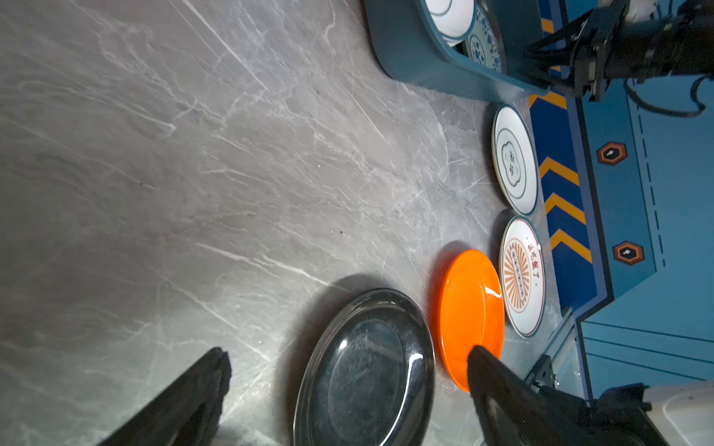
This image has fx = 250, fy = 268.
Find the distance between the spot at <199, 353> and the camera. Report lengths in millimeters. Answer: That's 146 mm.
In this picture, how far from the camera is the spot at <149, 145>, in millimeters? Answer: It's roughly 141 mm from the lens.
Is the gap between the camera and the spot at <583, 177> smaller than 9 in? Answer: No.
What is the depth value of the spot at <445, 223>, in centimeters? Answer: It's 31.3 cm away.
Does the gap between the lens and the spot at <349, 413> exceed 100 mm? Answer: Yes.
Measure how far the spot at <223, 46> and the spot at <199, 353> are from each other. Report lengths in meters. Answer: ~0.185 m
